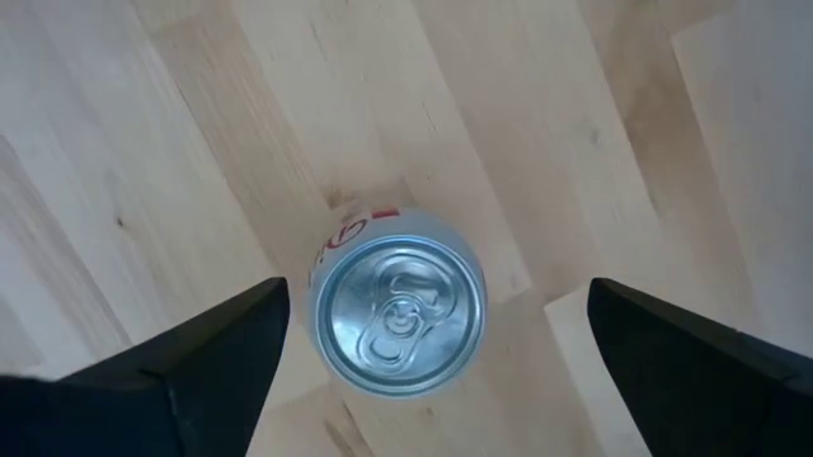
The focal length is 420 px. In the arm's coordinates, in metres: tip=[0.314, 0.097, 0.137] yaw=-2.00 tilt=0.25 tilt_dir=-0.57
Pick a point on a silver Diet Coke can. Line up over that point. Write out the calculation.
Silver Diet Coke can: pixel (399, 316)
Spot straight below the gripper: (414, 232)
Error right in the picture ~ -0.011 m
Error up in the picture ~ -0.018 m
Picture right, in the arm's axes = (cos(yaw), sin(yaw)) = (cos(-2.00), sin(-2.00)) = (-0.416, -0.909)
Picture up, in the arm's axes = (-sin(yaw), cos(yaw)) = (0.909, -0.416)
Move = error right * picture right + error up * picture up = -0.011 * (-0.416, -0.909) + (-0.018) * (0.909, -0.416) = (-0.012, 0.017) m
Target = tip + move = (0.314, 0.097) + (-0.012, 0.017) = (0.302, 0.114) m
Distance to move = sqrt((-0.012)**2 + 0.017**2) = 0.021 m
Lined up before the move (within 0.02 m)? 0.021 >= 0.02, so no
